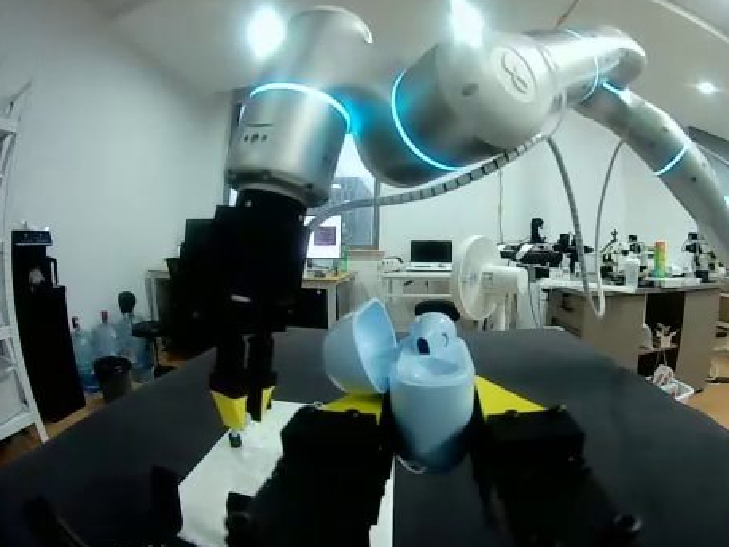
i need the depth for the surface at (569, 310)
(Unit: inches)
It's 54 in away.

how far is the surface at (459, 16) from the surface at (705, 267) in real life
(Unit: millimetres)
I'd say 2183 mm.

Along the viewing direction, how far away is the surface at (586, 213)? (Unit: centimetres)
Approximately 235 cm.

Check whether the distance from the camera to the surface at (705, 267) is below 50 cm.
No.

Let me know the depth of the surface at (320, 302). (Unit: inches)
About 91 in.

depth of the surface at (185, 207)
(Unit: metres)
Approximately 2.68 m.

